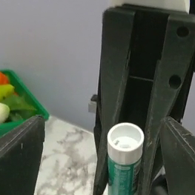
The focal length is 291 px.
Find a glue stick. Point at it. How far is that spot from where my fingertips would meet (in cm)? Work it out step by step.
Where the fingertips would meet: at (101, 123), depth ≈ 14.9 cm
Glue stick: at (124, 169), depth ≈ 15.7 cm
Forward = object depth − fingertip depth = 15.7 − 14.9 = 0.8 cm
Right of the fingertips ≈ 1.2 cm
Down from the fingertips ≈ 2.6 cm
Distance = √(forward² + right² + down²) = √(0.8² + 1.2² + 2.6²) = 3.0 cm
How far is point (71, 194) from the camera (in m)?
0.629
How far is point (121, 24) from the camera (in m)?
0.195
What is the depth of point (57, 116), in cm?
90.8
